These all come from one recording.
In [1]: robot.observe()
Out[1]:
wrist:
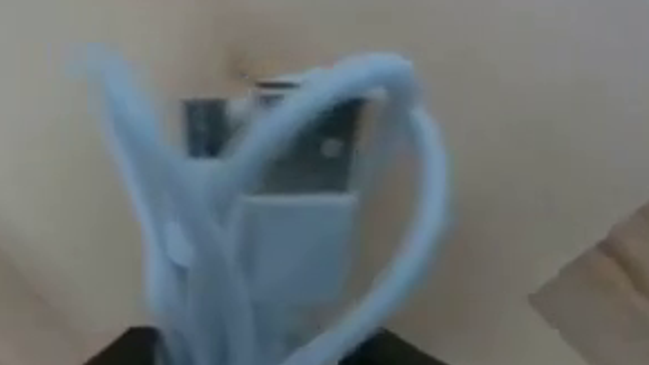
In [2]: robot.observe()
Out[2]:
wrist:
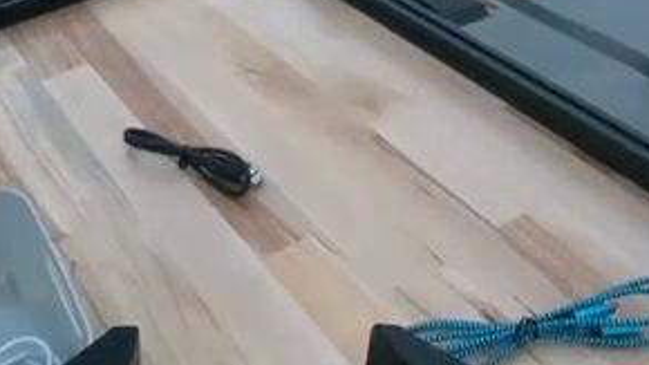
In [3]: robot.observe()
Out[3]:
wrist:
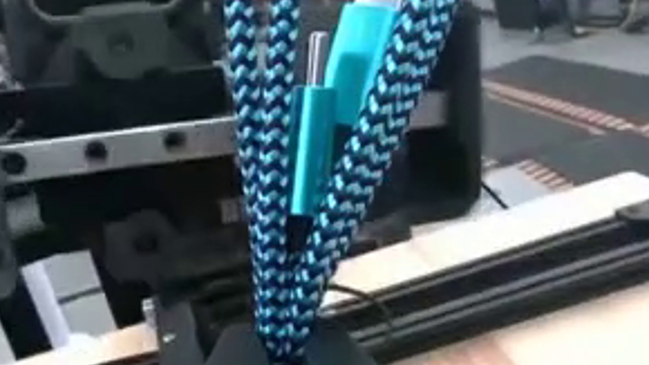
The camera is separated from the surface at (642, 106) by 351.9 centimeters.
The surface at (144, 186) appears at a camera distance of 17.9 centimeters.
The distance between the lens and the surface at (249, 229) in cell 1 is 8.6 centimeters.
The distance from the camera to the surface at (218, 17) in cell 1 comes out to 8.8 centimeters.
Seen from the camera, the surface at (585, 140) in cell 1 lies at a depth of 9.5 centimeters.
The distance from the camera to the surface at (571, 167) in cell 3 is 304.8 centimeters.
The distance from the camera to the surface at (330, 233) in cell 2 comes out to 45.1 centimeters.
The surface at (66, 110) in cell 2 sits 54.4 centimeters from the camera.
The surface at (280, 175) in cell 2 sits 48.9 centimeters from the camera.
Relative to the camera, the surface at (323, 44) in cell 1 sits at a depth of 9.0 centimeters.
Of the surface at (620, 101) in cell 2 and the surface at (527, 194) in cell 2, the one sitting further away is the surface at (620, 101) in cell 2.
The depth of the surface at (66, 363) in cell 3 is 61.9 centimeters.
